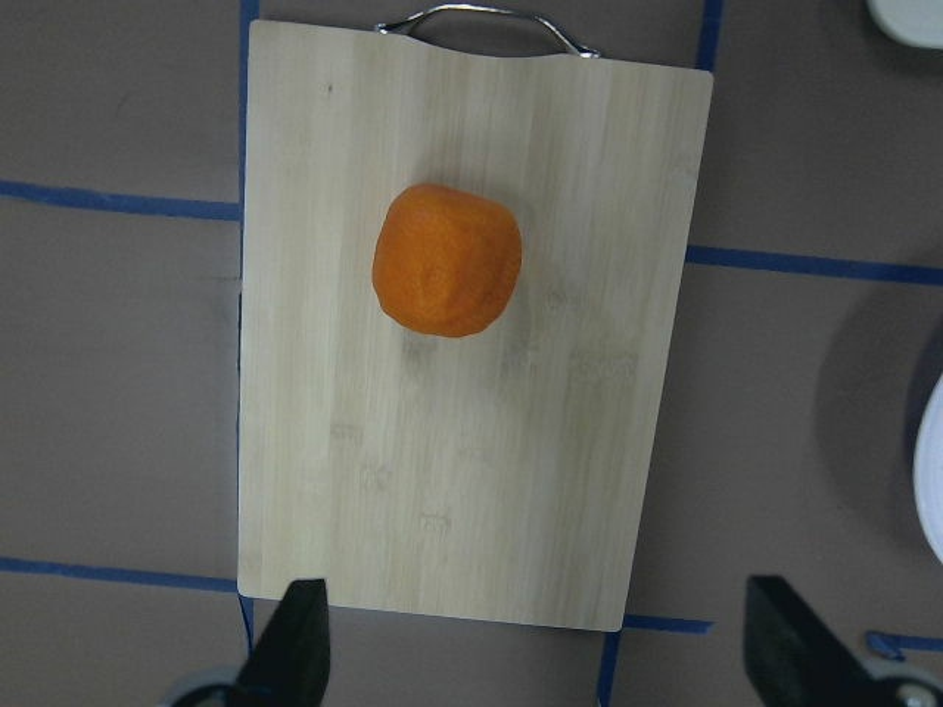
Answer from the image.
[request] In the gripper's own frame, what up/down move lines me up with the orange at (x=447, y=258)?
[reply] up by 3.3 inches
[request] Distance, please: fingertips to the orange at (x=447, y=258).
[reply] 7.2 inches
